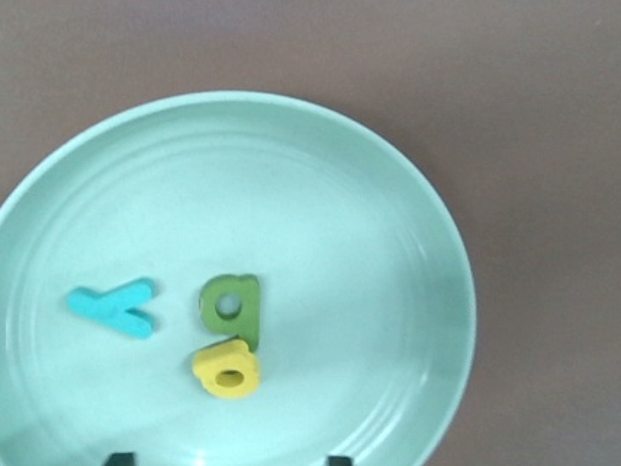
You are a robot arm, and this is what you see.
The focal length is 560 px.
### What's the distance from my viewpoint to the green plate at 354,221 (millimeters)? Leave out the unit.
228

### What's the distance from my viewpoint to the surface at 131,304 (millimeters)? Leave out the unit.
213

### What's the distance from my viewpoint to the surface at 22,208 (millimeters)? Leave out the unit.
184

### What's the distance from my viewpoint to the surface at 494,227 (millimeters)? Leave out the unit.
250

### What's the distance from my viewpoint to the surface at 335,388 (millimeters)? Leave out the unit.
247

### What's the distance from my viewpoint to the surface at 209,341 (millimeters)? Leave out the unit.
229

